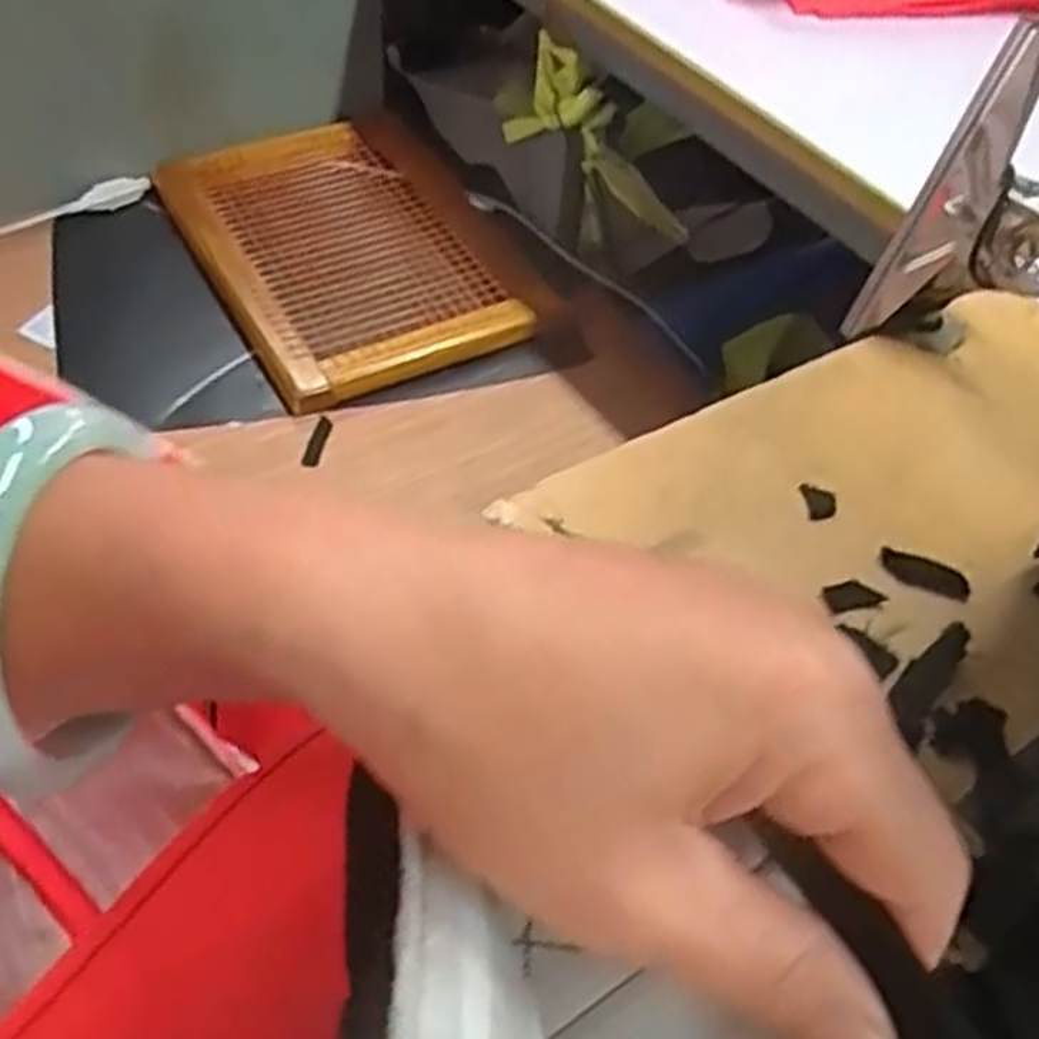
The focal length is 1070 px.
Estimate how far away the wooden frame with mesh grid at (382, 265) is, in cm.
92.6
